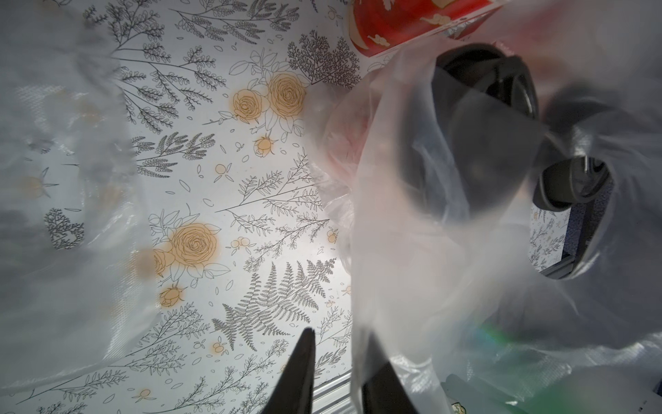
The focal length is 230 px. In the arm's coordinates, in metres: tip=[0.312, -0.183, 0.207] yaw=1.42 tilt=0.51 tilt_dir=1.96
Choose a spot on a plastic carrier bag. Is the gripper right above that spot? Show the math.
Plastic carrier bag: at (79, 305)
Going straight down, the gripper lands at: (261, 220)
Offset right in the image ≈ -0.164 m
Offset up in the image ≈ -0.055 m
Image right, in the arm's axes = (cos(yaw), sin(yaw)) = (cos(1.42), sin(1.42)) = (0.150, 0.989)
Image up, in the arm's axes = (-sin(yaw), cos(yaw)) = (-0.989, 0.150)
Move = offset right × image right + offset up × image up = -0.164 × (0.150, 0.989) + (-0.055) × (-0.989, 0.150) = (0.030, -0.170) m
Target = tip + move = (0.312, -0.183) + (0.030, -0.170) = (0.342, -0.353) m
Length of the move = √(0.030² + (-0.170)²) = 0.173 m
Lined up (within 0.02 m)? 0.173 ≥ 0.02, so no
